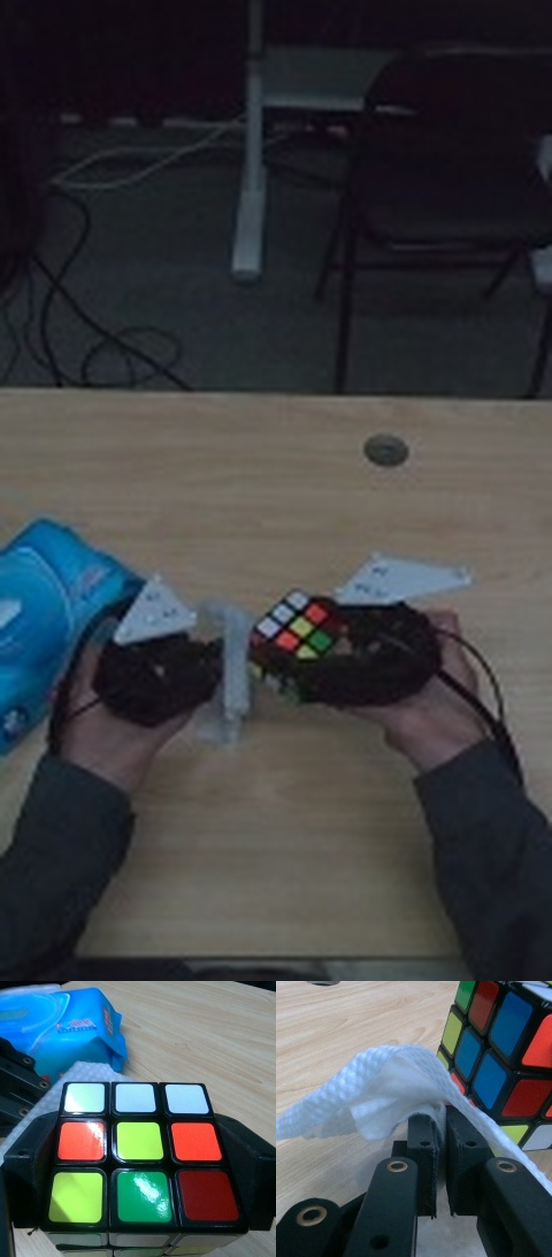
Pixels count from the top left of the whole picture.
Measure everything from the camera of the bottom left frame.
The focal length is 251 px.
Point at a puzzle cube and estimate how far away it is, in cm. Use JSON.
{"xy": [140, 1148], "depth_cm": 7.2}
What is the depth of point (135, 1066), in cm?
30.4
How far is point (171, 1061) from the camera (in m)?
0.30
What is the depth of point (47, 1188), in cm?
6.5
